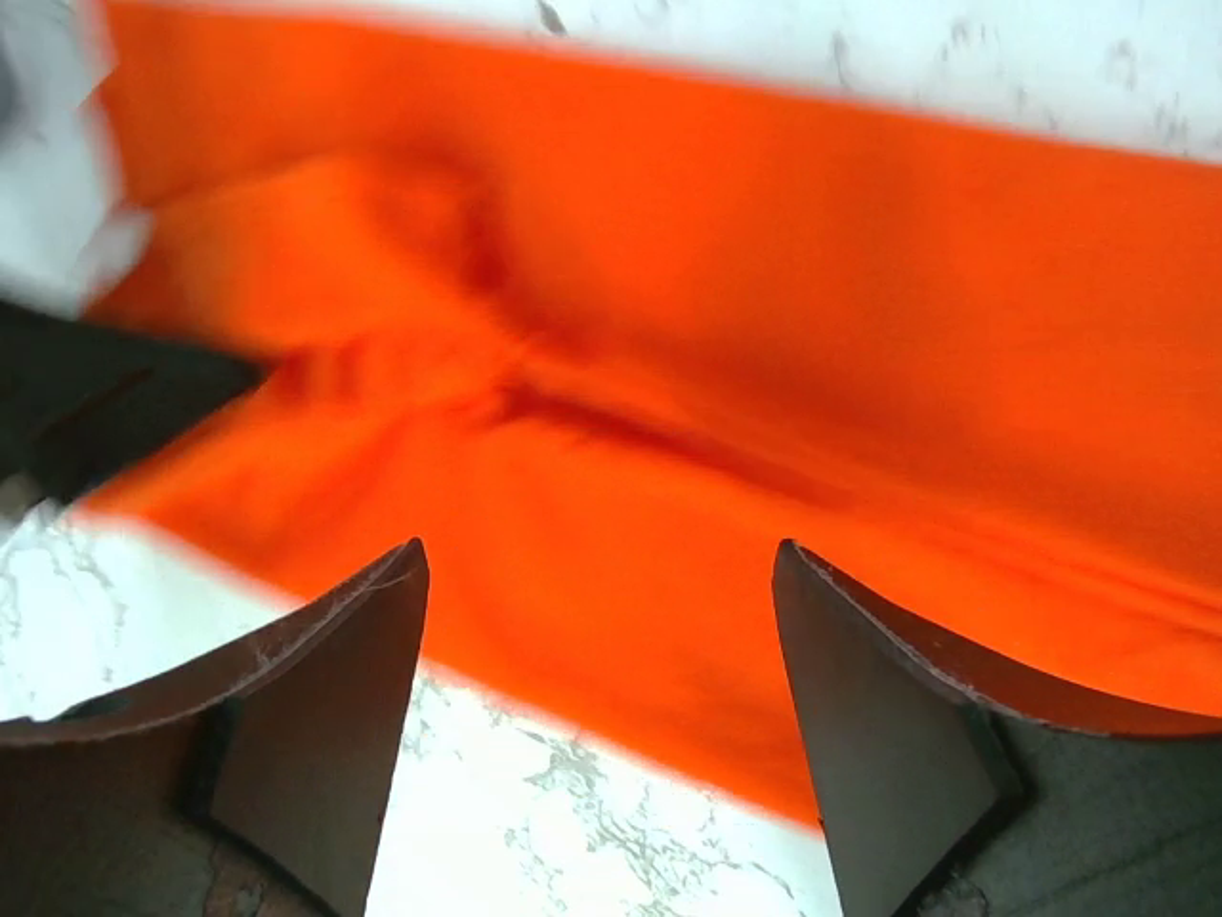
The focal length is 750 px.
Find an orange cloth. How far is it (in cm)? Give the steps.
Pixel: (608, 329)
Edge pixels: (601, 732), (713, 81)
Span in pixels = √((713 − 601)² + (732 − 81)²) = 661 px
Real span ≈ 21.3 cm
Depth = focal length × real span ÷ span in pixels = 750 × 21.3 ÷ 661 = 24.2 cm
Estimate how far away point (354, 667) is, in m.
0.106
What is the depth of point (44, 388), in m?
0.227
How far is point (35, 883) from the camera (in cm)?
5.3
